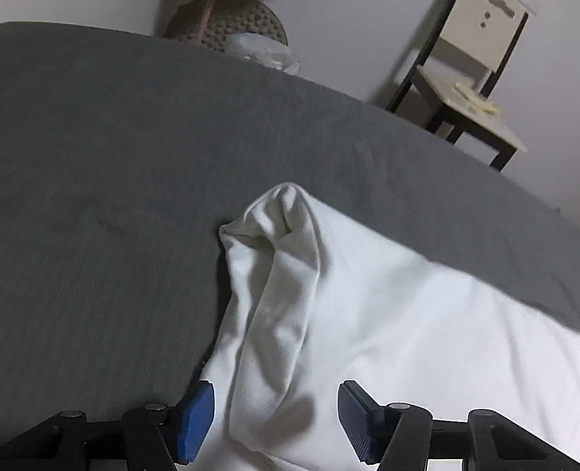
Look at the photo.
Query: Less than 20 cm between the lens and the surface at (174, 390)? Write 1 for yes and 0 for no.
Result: 1
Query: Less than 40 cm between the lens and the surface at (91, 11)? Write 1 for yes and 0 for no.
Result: 0
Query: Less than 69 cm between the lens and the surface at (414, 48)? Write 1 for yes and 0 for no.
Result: 0
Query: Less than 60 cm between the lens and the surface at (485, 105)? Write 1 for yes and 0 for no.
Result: 0
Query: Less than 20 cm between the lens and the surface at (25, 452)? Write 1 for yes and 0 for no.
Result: 1
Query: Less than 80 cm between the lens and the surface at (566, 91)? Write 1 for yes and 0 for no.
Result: 0
